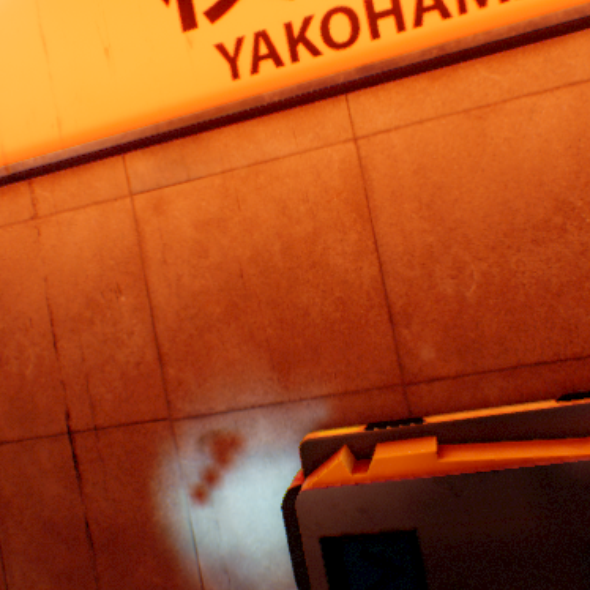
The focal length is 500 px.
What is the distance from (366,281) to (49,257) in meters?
2.20

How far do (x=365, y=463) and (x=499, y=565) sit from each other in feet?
2.34

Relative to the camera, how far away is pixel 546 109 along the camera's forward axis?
8.71ft

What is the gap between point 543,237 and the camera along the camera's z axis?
273 centimetres

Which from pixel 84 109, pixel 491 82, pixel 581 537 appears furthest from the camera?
pixel 84 109

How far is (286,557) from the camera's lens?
3.31m

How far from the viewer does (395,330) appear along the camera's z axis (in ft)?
9.83

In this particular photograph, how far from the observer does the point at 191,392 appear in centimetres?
338

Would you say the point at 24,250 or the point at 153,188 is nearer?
the point at 153,188

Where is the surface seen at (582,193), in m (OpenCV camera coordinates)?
(1.59, -0.57, 2.65)

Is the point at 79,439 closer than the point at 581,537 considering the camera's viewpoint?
No

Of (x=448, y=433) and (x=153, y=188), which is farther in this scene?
(x=153, y=188)

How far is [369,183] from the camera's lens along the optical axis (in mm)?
2949

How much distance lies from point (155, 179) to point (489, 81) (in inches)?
84.8

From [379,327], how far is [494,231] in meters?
0.87

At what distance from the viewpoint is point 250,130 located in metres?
3.11

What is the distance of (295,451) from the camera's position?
3227 mm

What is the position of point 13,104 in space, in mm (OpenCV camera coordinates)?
(-1838, -1260, 3311)

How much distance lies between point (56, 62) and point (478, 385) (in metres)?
3.30

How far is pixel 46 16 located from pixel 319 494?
331 cm

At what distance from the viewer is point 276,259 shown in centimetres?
314

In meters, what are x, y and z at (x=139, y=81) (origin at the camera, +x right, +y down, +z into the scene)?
(-0.95, -1.33, 3.07)

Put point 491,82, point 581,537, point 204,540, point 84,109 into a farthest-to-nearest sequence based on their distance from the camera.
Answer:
point 204,540
point 84,109
point 491,82
point 581,537
